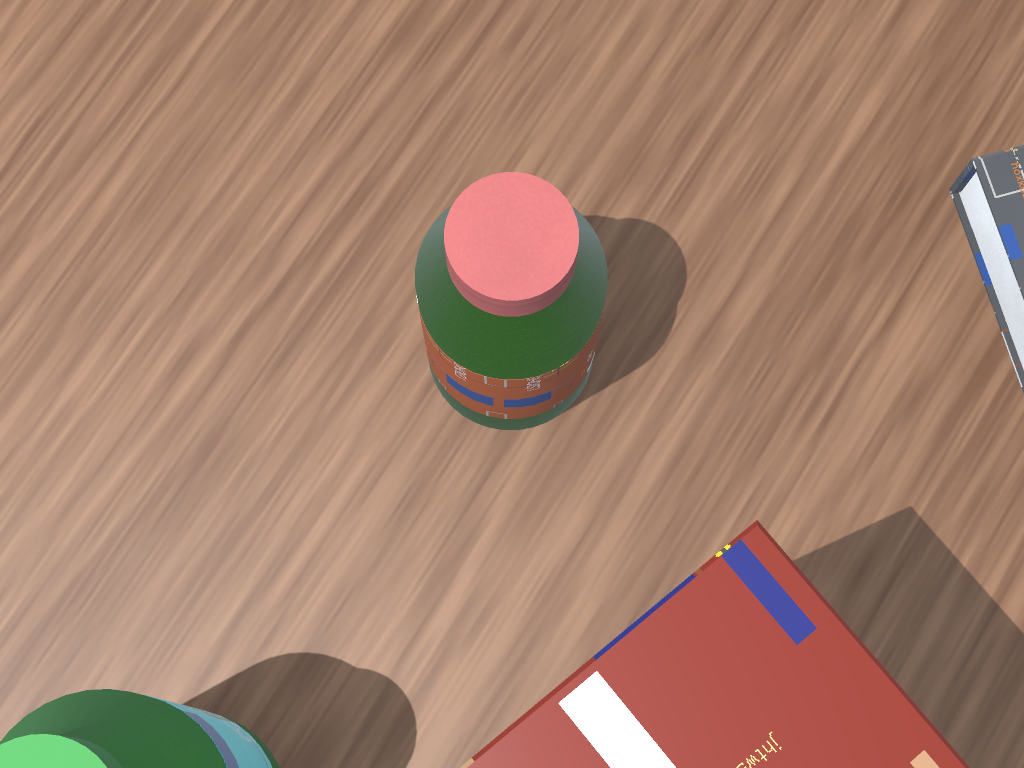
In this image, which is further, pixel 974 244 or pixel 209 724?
pixel 974 244

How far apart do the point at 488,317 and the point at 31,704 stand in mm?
169

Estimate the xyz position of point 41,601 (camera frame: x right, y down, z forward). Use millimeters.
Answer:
(-126, 58, 450)

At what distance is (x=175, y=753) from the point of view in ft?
1.086

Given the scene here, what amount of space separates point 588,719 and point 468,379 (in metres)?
0.154

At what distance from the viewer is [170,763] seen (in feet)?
1.074

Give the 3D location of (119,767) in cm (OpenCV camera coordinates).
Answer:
(-7.2, 7.0, 30.6)

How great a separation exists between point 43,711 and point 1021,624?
0.257 meters

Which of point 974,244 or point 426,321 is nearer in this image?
point 426,321

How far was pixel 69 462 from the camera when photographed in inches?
18.06

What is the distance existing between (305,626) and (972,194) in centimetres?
21.9

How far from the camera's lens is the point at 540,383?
413 mm

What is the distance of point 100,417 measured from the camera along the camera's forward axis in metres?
0.462

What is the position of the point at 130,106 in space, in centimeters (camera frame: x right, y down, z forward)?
(-11.0, -8.0, 48.3)

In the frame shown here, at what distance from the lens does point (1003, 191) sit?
1.482 feet

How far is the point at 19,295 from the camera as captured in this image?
0.470 metres

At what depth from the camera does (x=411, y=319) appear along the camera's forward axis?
469mm

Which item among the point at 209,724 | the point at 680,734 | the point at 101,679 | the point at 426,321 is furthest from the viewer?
the point at 101,679

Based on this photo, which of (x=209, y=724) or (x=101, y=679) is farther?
(x=101, y=679)

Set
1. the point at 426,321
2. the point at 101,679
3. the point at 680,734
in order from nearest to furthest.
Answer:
the point at 680,734 < the point at 426,321 < the point at 101,679

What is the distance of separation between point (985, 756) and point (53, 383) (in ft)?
0.889

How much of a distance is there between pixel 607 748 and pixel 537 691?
174 millimetres

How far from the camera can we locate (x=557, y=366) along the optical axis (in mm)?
403
